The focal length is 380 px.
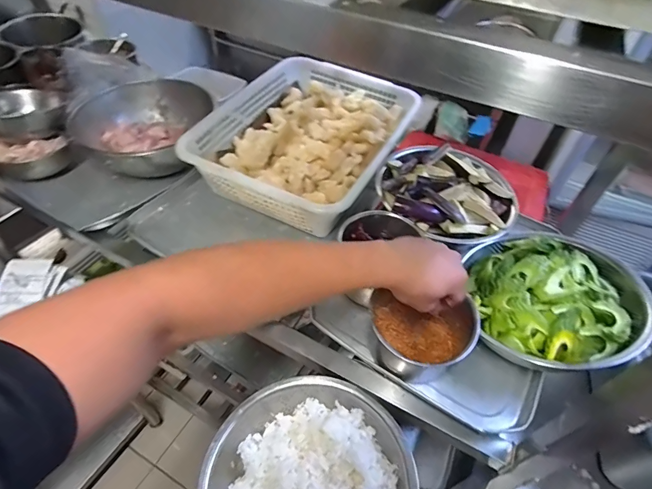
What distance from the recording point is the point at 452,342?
0.562 meters

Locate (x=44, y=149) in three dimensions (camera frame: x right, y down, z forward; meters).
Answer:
(-0.531, -0.179, 0.725)

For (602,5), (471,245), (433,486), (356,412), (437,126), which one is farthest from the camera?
(437,126)

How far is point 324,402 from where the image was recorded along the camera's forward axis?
0.505 m

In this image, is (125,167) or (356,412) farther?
(125,167)

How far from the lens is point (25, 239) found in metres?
1.201

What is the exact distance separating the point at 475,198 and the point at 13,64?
104.6 cm

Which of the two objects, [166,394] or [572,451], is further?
[166,394]

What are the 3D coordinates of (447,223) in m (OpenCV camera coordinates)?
(0.212, -0.037, 0.654)

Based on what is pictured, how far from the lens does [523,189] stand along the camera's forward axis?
1538 millimetres

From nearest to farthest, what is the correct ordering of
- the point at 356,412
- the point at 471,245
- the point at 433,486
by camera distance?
1. the point at 356,412
2. the point at 471,245
3. the point at 433,486

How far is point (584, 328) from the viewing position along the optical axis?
18.93 inches

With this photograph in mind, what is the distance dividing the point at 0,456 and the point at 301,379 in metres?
0.325

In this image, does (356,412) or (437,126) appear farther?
(437,126)

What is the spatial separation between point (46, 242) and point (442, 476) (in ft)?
4.352

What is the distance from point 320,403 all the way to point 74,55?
0.893 meters

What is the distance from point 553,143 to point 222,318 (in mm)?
1859

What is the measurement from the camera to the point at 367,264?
1.238 ft

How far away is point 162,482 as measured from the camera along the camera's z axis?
132.8cm

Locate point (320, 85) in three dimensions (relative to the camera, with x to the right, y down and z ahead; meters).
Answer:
(-0.013, -0.370, 0.878)

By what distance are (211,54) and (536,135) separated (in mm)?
1846

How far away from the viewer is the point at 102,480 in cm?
129.3

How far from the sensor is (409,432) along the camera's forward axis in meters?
0.906
